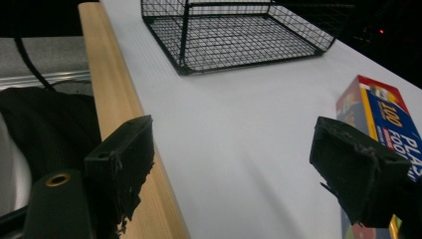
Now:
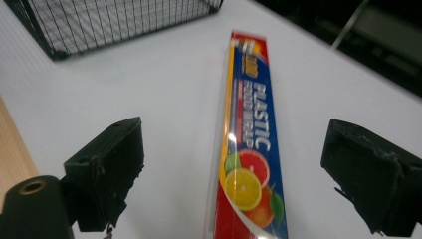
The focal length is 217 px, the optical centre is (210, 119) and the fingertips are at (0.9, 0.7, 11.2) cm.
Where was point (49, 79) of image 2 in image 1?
[175, 90]
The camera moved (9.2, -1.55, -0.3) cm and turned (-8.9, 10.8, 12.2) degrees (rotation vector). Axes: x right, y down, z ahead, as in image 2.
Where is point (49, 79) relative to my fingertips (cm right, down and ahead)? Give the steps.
Same point in image 1: (175, 90)
Lens distortion: small
Without the rotation = (175, 90) rotated by (8.9, -10.8, -12.2) degrees = (120, 66)
Shift in x = 120 − 49 = 71 px
Pixels from centre = 120 − 210 = -90 px
Depth = (focal length × move right − pixels from centre × move ahead) / shift = (217 × 9.2 − (-90) × (-0.3)) / 71 = (1996.4 − 27) / 71 = 1969.4 / 71 = 27.7 cm
Right of the camera ≈ -20.8 cm
Down from the camera ≈ -5.2 cm
From the fingertips = (right, down, depth) − fingertips = (-20.8, -5.2, 27.7) − (0.9, 0.7, 11.2) = (-21.7, -5.9, 16.5) cm
Between the fingers? no
